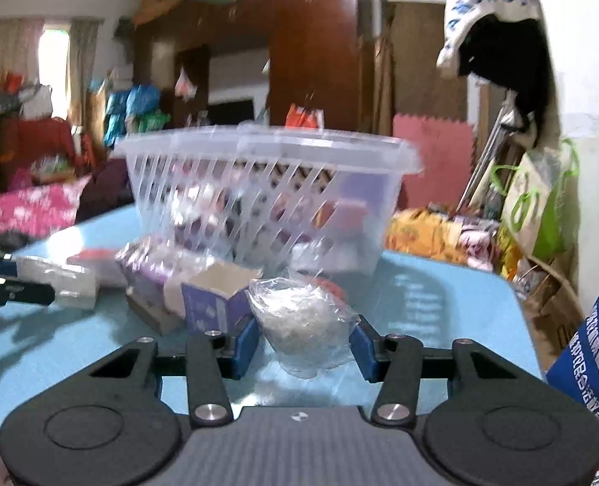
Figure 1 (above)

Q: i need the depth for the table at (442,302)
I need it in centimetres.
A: 26 cm
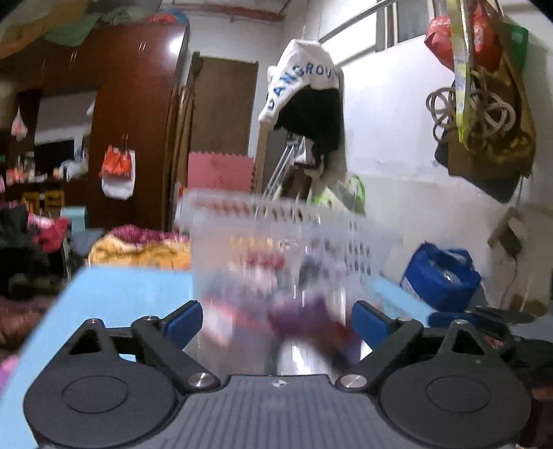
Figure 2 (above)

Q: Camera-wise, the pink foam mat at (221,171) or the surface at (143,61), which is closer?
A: The surface at (143,61)
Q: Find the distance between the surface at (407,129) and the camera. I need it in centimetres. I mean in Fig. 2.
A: 89 cm
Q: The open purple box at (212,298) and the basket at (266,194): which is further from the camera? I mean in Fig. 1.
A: The basket
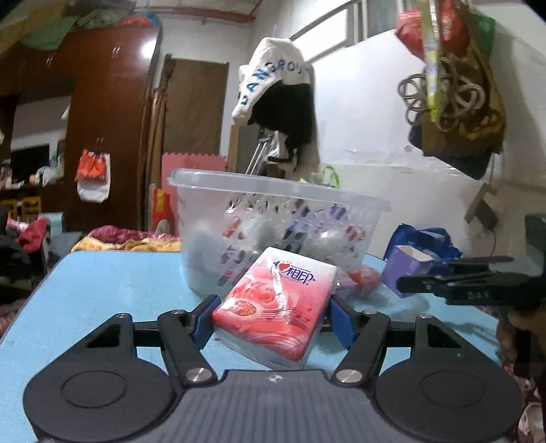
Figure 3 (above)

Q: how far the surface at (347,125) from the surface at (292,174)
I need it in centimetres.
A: 56 cm
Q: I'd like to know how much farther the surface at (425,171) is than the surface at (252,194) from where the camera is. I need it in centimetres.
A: 52 cm
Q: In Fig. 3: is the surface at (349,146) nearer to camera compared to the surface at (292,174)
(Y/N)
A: Y
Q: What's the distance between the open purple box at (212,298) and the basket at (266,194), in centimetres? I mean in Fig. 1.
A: 9 cm
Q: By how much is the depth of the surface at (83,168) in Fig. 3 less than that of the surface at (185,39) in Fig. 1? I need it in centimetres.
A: 83 cm
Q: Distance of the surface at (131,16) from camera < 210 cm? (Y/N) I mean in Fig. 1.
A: N
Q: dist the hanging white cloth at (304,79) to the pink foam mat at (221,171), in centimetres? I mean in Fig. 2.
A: 172 cm
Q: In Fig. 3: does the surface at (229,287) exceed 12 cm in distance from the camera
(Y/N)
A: Y
